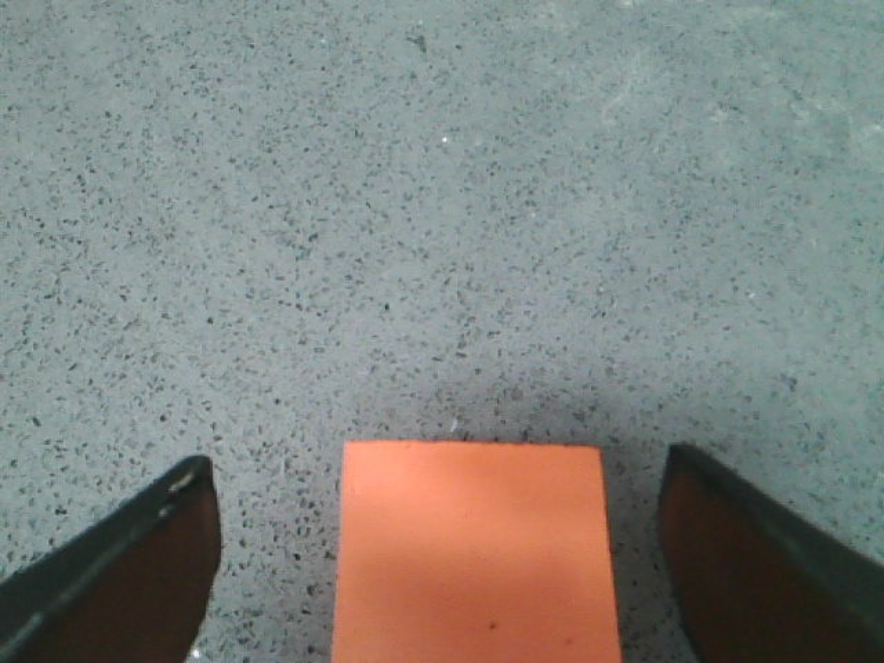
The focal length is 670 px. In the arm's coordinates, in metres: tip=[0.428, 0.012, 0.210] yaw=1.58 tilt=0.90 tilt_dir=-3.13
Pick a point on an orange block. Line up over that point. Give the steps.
Orange block: at (474, 560)
Spot straight below the gripper: (453, 547)
Error right in the image ≈ 0.005 m
Error up in the image ≈ -0.002 m
Image right, in the arm's axes = (cos(yaw), sin(yaw)) = (cos(1.58), sin(1.58)) = (-0.009, 1.000)
Image up, in the arm's axes = (-sin(yaw), cos(yaw)) = (-1.000, -0.009)
Move = error right * image right + error up * image up = 0.005 * (-0.009, 1.000) + (-0.002) * (-1.000, -0.009) = (0.002, 0.005) m
Goal = tip + move = (0.428, 0.012) + (0.002, 0.005) = (0.430, 0.017) m
Distance to move = sqrt(0.002^2 + 0.005^2) = 0.005 m
Lined up already (within 0.02 m)? 0.005 < 0.02, so yes
